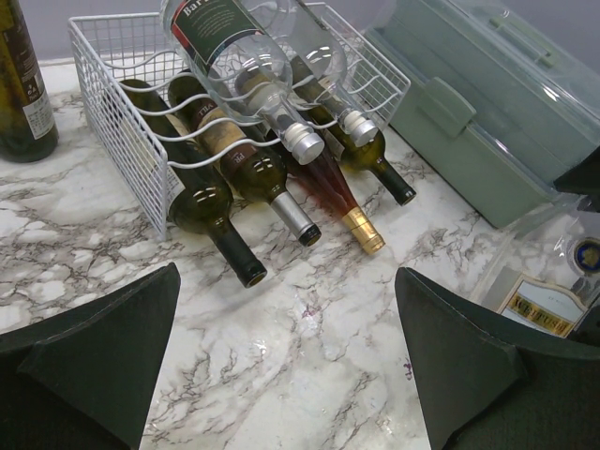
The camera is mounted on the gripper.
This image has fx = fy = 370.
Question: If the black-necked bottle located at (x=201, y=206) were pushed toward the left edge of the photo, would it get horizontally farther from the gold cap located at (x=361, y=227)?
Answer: Yes

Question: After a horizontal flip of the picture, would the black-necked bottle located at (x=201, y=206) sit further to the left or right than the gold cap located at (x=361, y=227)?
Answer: Right

